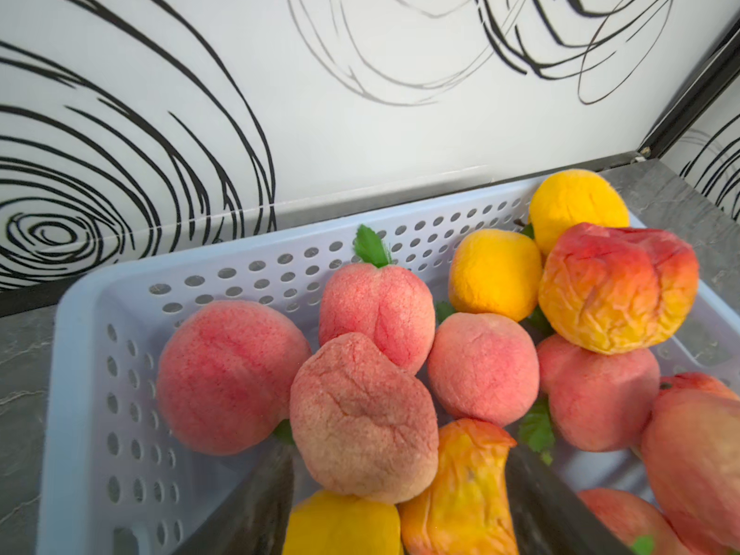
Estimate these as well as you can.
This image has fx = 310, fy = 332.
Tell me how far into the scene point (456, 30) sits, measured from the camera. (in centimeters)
Looks like 25.0 centimeters.

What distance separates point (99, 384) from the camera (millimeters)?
It's roughly 126 millimeters from the lens.

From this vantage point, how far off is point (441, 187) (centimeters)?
About 36.9 centimeters from the camera.

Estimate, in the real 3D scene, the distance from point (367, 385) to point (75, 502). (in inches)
3.7 inches

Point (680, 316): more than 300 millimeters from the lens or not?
No.

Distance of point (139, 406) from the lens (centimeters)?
14.4 centimeters or so.

